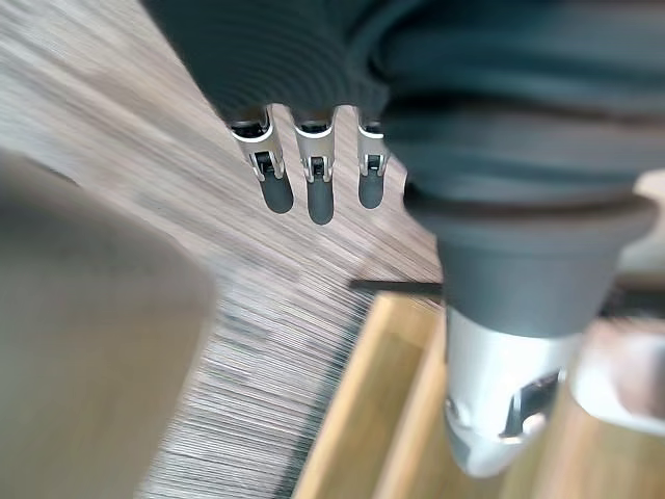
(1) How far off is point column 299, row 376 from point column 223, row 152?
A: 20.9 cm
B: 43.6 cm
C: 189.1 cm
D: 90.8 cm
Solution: B
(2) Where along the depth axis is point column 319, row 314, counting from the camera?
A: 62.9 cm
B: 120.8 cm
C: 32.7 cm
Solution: A
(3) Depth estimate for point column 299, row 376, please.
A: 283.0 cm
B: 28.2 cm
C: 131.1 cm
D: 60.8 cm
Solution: D
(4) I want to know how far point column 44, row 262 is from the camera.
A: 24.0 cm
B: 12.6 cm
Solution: B
